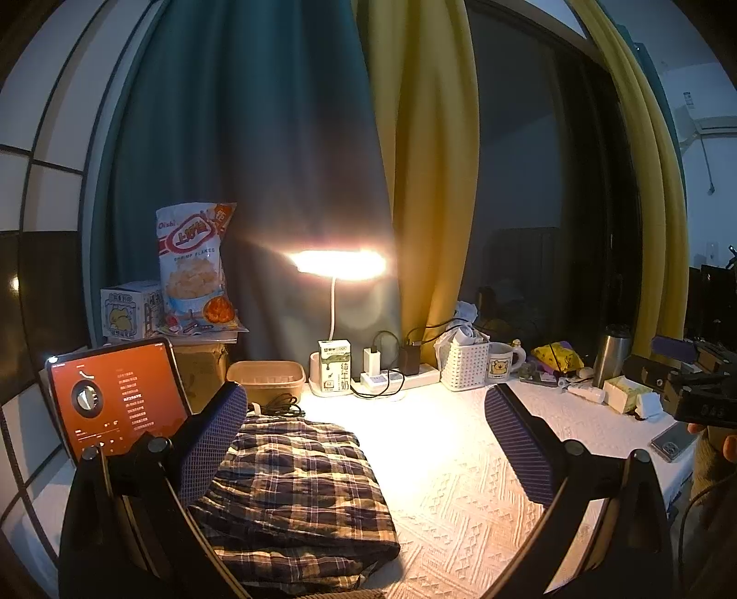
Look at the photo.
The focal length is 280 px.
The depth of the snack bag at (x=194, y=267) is 50 cm.
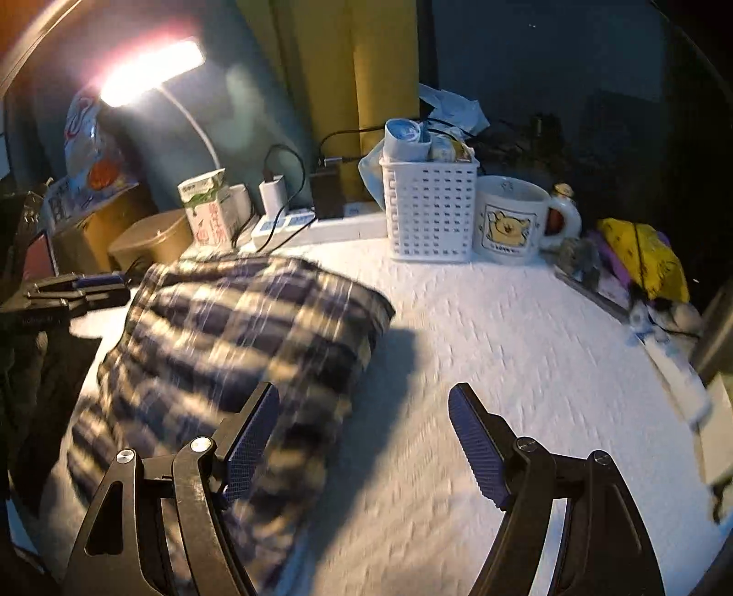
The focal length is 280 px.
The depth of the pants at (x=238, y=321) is 18 cm.
